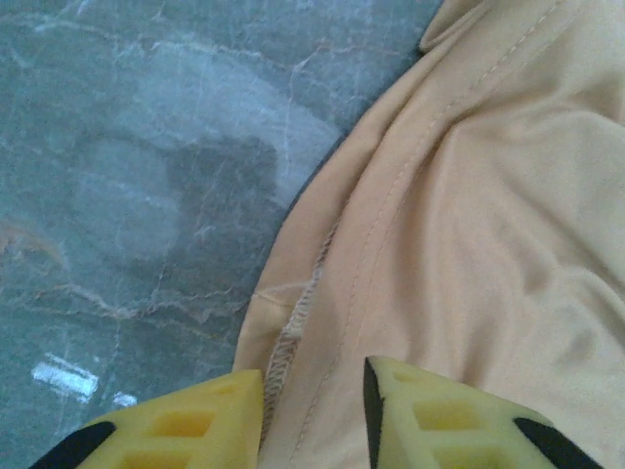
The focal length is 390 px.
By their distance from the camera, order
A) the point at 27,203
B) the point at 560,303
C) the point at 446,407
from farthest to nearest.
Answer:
the point at 560,303, the point at 27,203, the point at 446,407

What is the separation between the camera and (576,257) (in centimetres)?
12.7

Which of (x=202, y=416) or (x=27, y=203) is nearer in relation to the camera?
(x=202, y=416)

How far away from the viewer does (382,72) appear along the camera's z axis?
0.11 metres

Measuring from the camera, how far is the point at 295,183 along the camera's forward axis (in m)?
0.11

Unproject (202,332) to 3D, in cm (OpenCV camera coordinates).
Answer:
(-3.1, 2.8, 11.2)

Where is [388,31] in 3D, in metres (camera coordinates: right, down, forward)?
(0.023, -0.059, 0.110)

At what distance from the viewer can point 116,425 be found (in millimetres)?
60

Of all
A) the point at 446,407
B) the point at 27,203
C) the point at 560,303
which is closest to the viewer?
the point at 446,407

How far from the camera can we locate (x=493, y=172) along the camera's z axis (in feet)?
0.38

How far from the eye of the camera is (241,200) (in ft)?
0.36

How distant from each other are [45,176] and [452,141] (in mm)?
111

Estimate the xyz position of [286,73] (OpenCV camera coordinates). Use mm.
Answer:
(-6, -45, 106)

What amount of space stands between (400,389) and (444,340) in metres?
0.06

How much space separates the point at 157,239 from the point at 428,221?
7.7cm

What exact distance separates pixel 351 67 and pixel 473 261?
0.07 meters

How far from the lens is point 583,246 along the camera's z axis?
0.12 metres

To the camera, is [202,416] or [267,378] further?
[267,378]

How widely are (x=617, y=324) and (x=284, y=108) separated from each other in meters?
0.14

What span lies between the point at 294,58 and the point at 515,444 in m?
0.10

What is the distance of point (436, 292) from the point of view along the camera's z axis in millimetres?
118

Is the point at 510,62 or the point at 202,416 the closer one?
the point at 202,416

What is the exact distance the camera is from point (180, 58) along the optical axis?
0.10m
